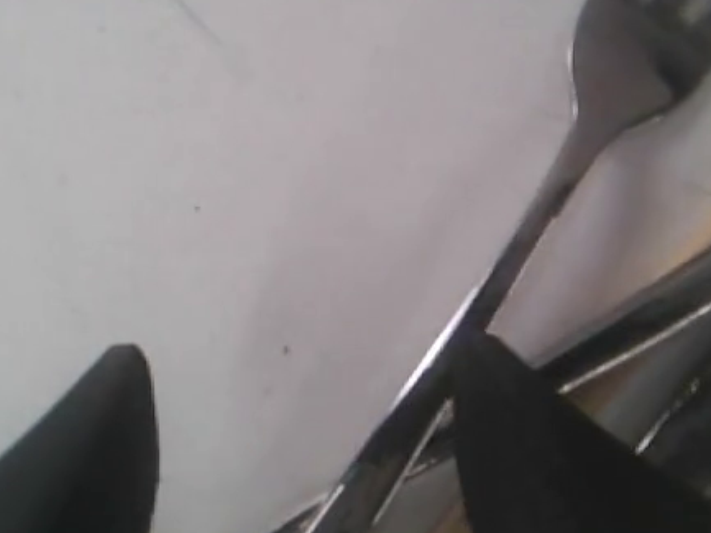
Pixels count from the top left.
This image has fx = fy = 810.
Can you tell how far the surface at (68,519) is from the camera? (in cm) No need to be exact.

10 centimetres.

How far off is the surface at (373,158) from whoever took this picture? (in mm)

148 millimetres.

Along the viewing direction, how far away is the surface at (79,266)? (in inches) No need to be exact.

6 inches.

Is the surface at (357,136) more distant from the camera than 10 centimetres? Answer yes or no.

Yes.

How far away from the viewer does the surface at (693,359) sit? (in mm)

139 millimetres.

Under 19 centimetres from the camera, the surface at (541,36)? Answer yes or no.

Yes.

